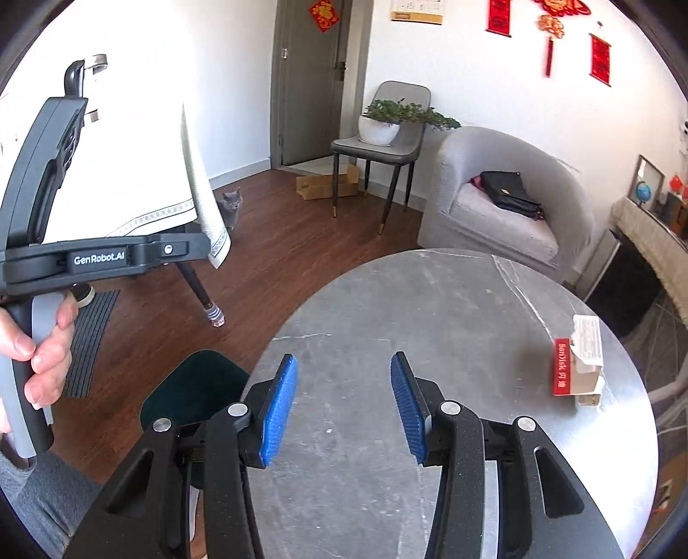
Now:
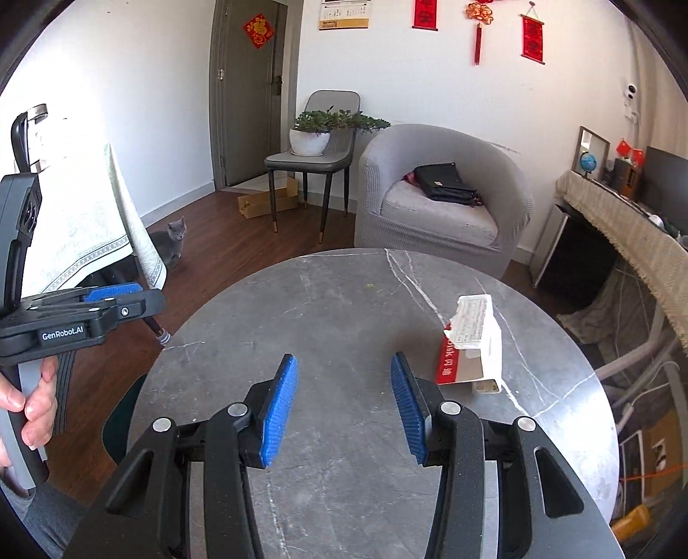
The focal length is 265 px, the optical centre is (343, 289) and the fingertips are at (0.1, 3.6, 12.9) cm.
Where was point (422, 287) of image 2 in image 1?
[529, 300]
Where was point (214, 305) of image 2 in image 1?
[334, 292]
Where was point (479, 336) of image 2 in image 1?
[599, 354]
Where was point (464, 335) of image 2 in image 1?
[587, 352]
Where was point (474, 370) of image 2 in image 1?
[584, 385]
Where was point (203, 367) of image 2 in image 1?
[333, 365]
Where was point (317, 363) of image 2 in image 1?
[457, 367]
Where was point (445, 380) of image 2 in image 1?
[560, 392]
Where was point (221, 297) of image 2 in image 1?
[340, 284]
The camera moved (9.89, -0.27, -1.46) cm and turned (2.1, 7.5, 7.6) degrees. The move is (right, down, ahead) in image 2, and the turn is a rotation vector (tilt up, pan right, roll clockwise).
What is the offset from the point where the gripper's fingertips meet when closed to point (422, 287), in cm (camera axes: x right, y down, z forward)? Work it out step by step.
Same point in image 1: (529, 300)
Lens distortion: too large to triangulate
Depth by eye ≈ 31.1 cm
Right of the camera ≈ 9.5 cm
Down from the camera ≈ -0.2 cm
Offset = (right, down, depth) − fingertips = (9.5, -0.2, 31.1) − (0.1, 3.6, 12.9) = (9.4, -3.8, 18.2) cm
Is that point where the fingertips would close? no
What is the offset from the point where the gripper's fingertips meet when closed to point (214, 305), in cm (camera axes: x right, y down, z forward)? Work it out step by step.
Same point in image 1: (334, 292)
Lens distortion: too large to triangulate
Depth by eye ≈ 26.3 cm
Right of the camera ≈ -14.0 cm
Down from the camera ≈ 1.8 cm
Offset = (right, down, depth) − fingertips = (-14.0, 1.8, 26.3) − (0.1, 3.6, 12.9) = (-14.1, -1.8, 13.4) cm
Is that point where the fingertips would close? no
